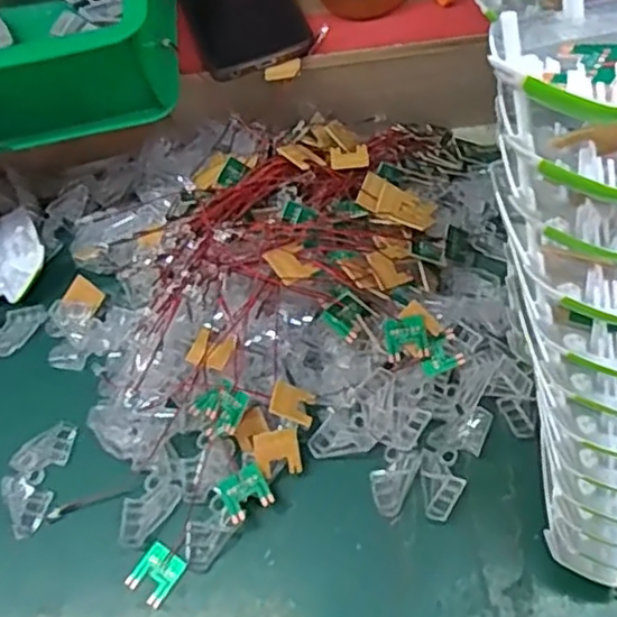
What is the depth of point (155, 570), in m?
0.402
